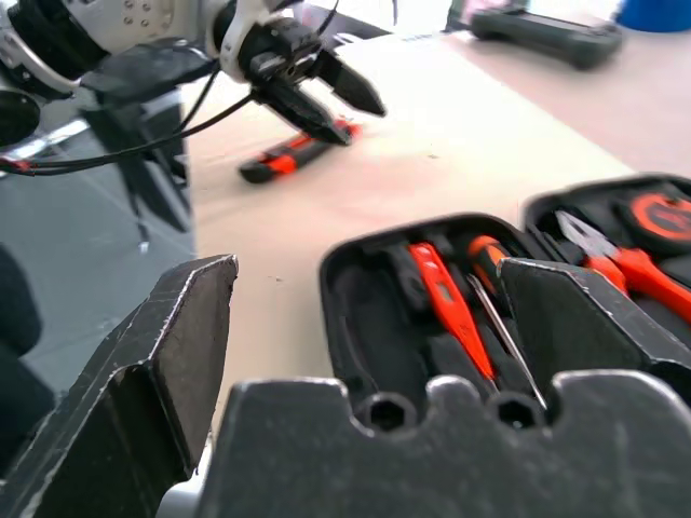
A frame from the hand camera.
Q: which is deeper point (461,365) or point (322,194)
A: point (322,194)
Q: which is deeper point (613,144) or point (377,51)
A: point (377,51)
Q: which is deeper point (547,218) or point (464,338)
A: point (547,218)
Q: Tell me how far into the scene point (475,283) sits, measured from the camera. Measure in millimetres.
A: 272
